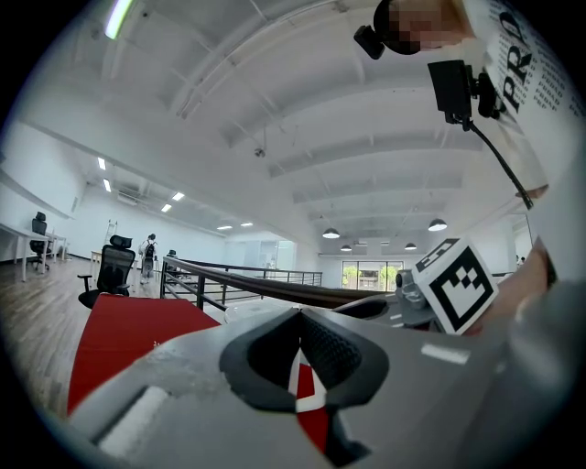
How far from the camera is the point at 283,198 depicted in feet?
14.031

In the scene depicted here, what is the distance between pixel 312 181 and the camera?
3.869m

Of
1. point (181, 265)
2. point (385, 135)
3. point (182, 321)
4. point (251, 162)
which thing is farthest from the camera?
point (251, 162)

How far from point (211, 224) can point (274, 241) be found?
9.480ft

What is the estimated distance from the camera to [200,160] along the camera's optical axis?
6.604 ft

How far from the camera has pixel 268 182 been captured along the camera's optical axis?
3691 mm

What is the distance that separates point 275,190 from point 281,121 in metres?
2.162

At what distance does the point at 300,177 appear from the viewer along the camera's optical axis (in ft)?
12.174

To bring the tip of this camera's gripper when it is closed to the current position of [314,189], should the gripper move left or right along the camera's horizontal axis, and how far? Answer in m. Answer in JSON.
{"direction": "right", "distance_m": 0.595}

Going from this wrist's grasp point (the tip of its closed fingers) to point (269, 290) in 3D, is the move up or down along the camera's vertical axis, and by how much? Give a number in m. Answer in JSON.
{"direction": "down", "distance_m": 0.177}

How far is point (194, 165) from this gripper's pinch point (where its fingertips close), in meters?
2.886

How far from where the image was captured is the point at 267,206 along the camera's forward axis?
371.4cm

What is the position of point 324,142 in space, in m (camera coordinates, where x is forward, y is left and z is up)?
(2.531, -0.607, 2.032)

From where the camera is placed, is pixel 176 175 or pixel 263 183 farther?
pixel 263 183

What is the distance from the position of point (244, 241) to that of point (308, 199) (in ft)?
9.848

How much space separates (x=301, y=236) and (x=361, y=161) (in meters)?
3.338

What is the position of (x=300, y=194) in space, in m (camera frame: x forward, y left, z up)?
(4.577, -0.176, 1.515)

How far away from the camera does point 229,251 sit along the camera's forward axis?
17.938 ft

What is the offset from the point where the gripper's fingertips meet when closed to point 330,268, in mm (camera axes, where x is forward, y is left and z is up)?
(5741, -1530, -1241)

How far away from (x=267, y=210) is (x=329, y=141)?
7.457ft

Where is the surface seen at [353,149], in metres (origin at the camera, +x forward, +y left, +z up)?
(2.543, -1.249, 1.921)

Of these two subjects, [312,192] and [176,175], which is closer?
[176,175]

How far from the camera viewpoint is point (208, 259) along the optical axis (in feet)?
17.661

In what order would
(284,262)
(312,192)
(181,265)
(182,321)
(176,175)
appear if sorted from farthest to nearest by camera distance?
1. (284,262)
2. (312,192)
3. (176,175)
4. (181,265)
5. (182,321)

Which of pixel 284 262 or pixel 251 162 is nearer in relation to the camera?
pixel 251 162

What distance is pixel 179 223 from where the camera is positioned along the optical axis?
4588mm

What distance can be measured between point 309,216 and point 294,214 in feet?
3.782
